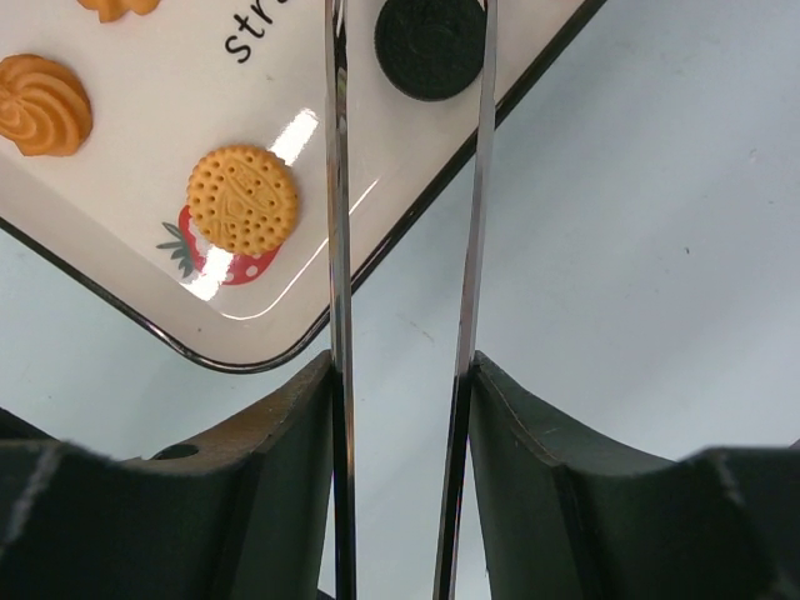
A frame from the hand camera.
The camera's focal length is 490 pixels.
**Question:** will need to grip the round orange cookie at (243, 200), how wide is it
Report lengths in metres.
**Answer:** 0.048 metres

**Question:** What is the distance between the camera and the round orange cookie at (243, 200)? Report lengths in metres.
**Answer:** 0.214 metres

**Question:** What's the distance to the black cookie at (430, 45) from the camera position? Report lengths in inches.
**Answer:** 7.8 inches

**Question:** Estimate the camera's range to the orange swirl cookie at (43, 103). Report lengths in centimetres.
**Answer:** 20.1 centimetres

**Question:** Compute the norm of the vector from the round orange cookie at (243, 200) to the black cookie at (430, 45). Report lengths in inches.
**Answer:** 4.0 inches

